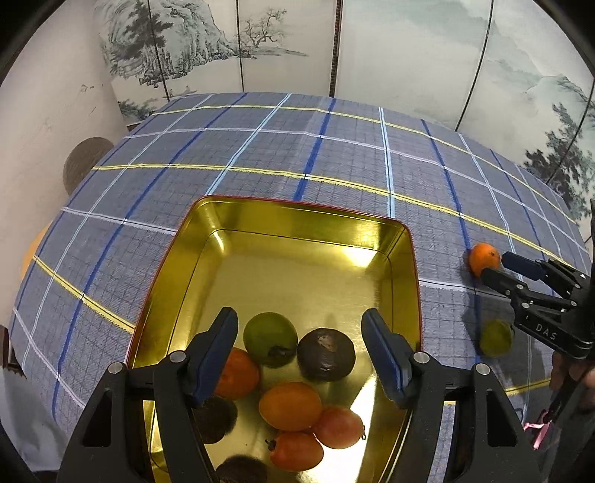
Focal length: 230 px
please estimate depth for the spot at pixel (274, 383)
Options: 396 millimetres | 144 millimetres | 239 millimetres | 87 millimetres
144 millimetres
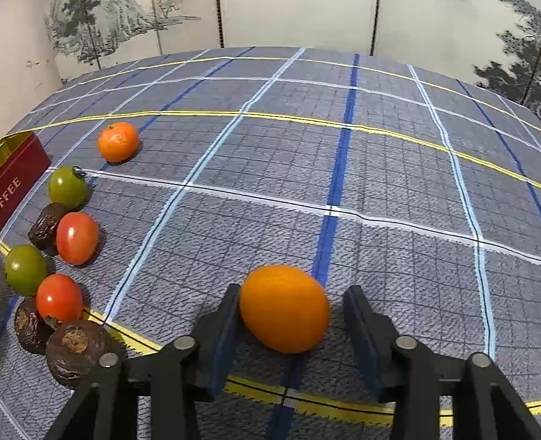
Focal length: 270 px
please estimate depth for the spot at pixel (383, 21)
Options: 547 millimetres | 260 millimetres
547 millimetres
